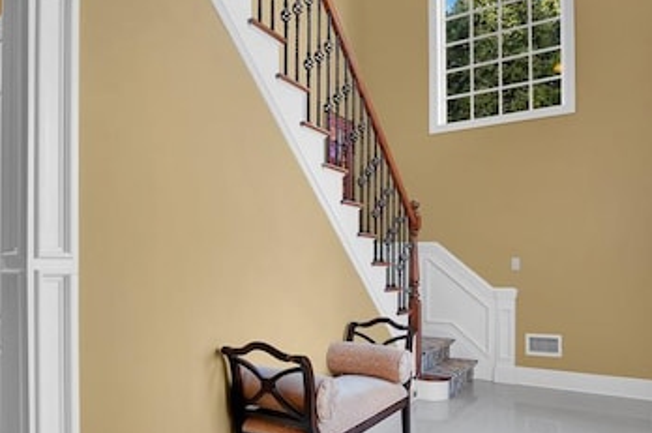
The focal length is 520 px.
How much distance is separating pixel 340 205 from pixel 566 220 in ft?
8.69

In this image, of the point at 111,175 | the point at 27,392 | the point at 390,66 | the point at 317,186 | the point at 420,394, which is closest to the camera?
the point at 27,392

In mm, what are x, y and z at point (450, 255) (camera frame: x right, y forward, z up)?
(1288, 5623, -436)

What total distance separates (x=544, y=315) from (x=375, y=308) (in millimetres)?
2000

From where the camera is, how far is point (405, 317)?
180 inches

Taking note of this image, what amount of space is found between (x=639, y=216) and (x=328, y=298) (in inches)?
122

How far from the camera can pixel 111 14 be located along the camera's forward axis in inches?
83.2

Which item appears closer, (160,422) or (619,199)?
(160,422)

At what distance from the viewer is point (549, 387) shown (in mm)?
5023

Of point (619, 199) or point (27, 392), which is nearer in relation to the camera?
point (27, 392)

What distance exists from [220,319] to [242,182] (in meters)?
0.73

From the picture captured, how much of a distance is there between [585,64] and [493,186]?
4.44 ft

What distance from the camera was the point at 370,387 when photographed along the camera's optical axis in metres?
2.88

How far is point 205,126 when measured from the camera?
2.55m

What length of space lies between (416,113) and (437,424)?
11.5 ft

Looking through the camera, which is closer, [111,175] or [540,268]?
[111,175]

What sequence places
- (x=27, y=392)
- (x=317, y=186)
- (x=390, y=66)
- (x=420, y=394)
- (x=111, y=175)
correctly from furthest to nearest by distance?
(x=390, y=66) → (x=420, y=394) → (x=317, y=186) → (x=111, y=175) → (x=27, y=392)

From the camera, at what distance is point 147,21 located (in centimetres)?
228

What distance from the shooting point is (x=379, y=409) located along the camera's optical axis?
115 inches

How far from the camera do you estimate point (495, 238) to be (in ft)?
17.9

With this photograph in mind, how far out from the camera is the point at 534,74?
5567mm

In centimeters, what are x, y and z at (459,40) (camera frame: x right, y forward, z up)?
(143, 605, 190)

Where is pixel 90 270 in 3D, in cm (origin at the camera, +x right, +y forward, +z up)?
(-91, 193, -21)
